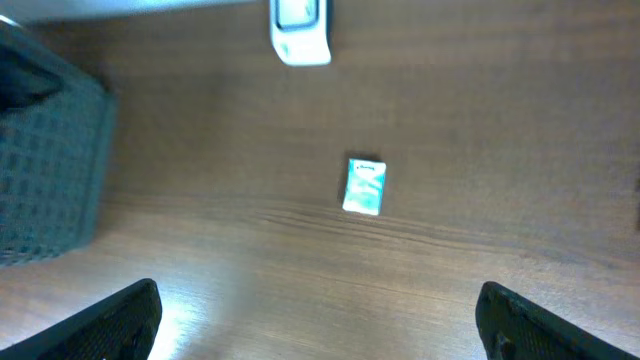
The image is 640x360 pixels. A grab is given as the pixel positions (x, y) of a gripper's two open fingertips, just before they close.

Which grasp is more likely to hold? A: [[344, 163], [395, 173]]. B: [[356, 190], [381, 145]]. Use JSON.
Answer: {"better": "A", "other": "finger_hits_object"}

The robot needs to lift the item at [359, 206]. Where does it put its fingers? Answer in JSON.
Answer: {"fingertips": [[343, 185], [390, 192]]}

